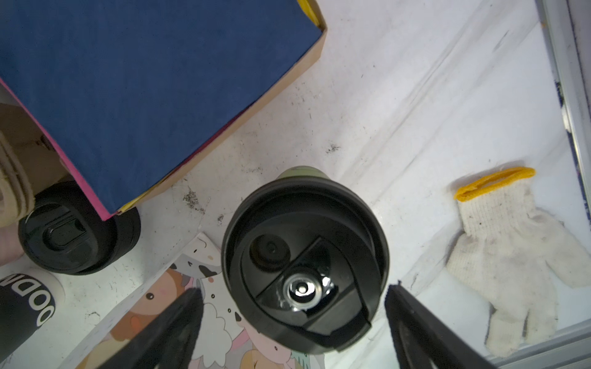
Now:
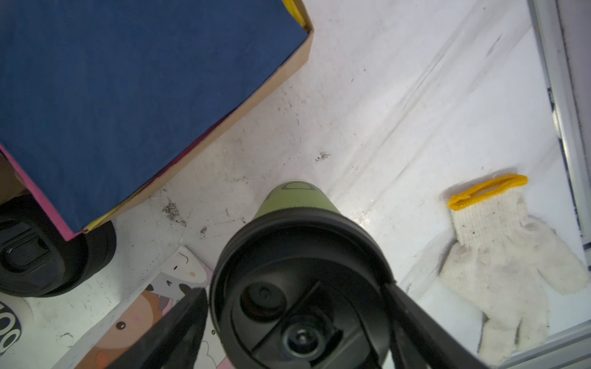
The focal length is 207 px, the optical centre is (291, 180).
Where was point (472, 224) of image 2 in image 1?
[479, 215]
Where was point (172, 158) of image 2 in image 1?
[196, 147]
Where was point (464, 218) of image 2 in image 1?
[470, 209]
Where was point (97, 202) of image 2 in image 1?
[130, 186]
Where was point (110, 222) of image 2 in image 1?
[136, 209]
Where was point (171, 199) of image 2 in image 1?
[191, 188]
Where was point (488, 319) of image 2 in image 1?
[495, 310]
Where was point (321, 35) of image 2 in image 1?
[333, 34]
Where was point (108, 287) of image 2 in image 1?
[132, 270]
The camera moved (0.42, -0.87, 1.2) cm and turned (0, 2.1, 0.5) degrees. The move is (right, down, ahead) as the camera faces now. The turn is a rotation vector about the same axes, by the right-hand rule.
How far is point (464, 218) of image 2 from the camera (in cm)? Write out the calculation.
Match in image 1: (470, 209)
Lens distortion: small
Corrected for the turn = (470, 209) rotated by (0, -2.1, -0.5) degrees = (457, 207)
Parallax in y = 207 - 218 = -11 px
Pixels from centre = 207 - 180 = 27 px
Depth = (focal length * move down - pixels from centre * move ahead) / parallax = (207 * (-0.87) - 27 * 1.2) / (-11) = (-180.09 - 32.4) / (-11) = -212.49 / (-11) = 19.3 cm
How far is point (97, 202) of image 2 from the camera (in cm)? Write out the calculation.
Match in image 1: (130, 186)
Lens distortion: small
Corrected for the turn = (130, 186) rotated by (0, -2.1, -0.5) degrees = (118, 188)
Parallax in x = 118 - 97 = 21 px
Pixels from centre = 118 - 291 = -173 px
Depth = (focal length * move right - pixels from centre * move ahead) / parallax = (207 * 0.42 - (-173) * 1.2) / 21 = (86.94 - (-207.6)) / 21 = 294.54 / 21 = 14.0 cm
